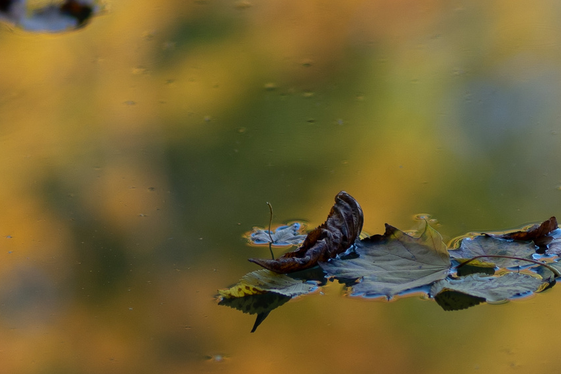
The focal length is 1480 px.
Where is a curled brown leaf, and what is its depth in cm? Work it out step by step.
Position in the image: (322, 239)
Opposite edges: (277, 272), (361, 211)
Size in the image = √((361 - 277)² + (272 - 211)²) = 104 px
True size ≈ 5.7 cm
Depth = focal length × true size / size in the image = 1480 × 5.7 / 104 = 81.1 cm
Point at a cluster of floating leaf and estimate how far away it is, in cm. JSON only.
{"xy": [466, 265], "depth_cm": 81.1}
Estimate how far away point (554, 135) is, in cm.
93.0
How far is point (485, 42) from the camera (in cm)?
106.0
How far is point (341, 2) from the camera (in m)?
1.127
